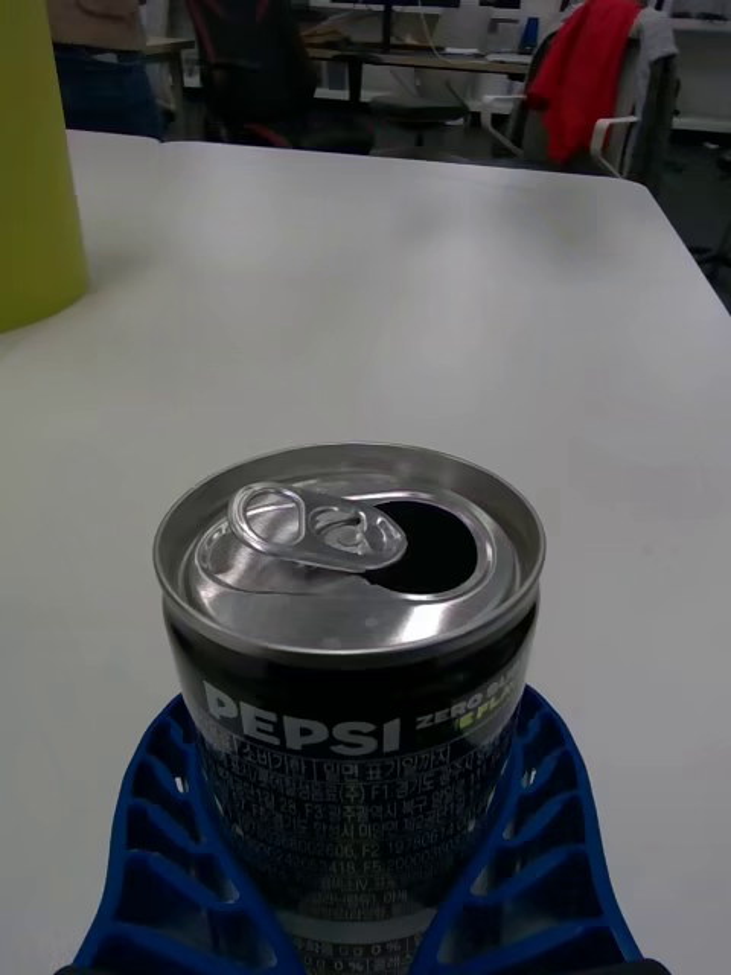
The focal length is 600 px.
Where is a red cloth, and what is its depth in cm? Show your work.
Position in the image: (579, 76)
Opposite edges: (541, 68), (615, 86)
Size in pixels = sqrt((615 - 541)**2 + (86 - 68)**2) = 76 px
True size ~ 29.5 cm
Distance = focal length * true size / size in pixels = 600 * 29.5 / 76 = 232.9 cm
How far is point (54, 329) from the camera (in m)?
0.35
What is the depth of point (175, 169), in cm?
65.7
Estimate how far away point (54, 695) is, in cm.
17.7
